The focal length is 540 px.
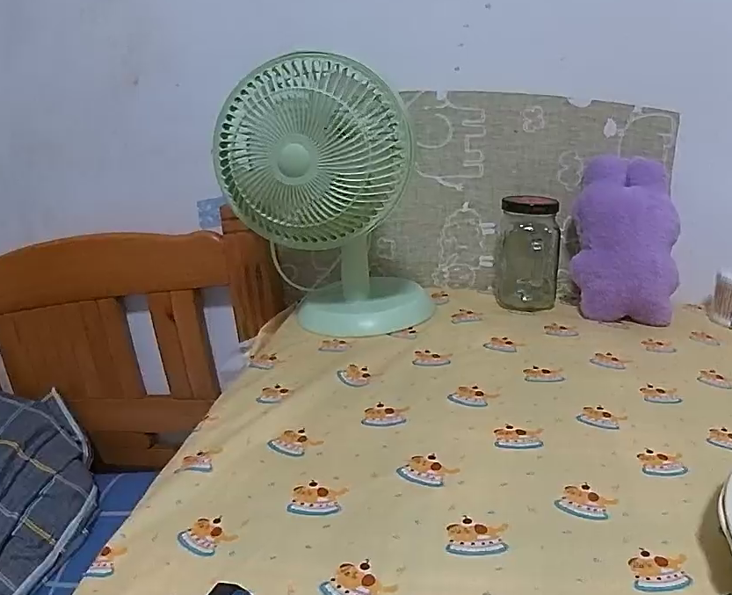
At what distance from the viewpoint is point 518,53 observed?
0.645 m

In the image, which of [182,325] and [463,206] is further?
[182,325]

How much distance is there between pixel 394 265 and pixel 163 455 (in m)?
0.563

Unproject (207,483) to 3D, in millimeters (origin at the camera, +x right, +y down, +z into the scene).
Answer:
(-121, 130, 372)

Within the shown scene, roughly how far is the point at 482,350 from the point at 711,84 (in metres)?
0.492

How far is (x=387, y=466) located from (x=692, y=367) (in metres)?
0.347

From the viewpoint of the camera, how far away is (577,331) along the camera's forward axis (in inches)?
23.04

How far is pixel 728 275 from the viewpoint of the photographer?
0.585 m

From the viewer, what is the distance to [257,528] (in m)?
0.324

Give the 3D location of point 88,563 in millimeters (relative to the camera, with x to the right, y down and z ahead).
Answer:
(-450, 365, 682)

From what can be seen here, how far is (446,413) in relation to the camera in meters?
0.438

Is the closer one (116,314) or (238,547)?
(238,547)

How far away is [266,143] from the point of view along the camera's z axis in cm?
52.7

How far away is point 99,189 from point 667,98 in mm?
859

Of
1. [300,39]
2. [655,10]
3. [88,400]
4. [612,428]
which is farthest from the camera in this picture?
[88,400]

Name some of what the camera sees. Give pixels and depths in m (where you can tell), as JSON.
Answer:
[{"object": "green fan", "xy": [321, 172], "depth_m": 0.523}, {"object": "purple plush toy", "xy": [626, 243], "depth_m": 0.591}, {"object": "glass jar", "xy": [529, 253]}]

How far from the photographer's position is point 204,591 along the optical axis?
27.5 centimetres

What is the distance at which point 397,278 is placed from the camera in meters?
0.777
